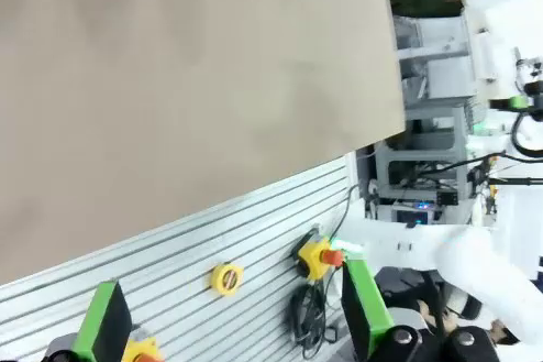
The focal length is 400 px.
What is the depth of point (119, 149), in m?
0.43
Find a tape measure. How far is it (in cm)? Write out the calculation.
Pixel: (228, 276)
Edge pixels: (221, 293), (231, 264)
Apparent span = sqrt((231 - 221)^2 + (293 - 264)^2) = 31 px
Physical span ≈ 5.7 cm
Distance = focal length * physical span / apparent span = 400 * 5.7 / 31 = 73.5 cm
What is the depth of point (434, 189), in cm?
257.7
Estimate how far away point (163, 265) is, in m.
0.65
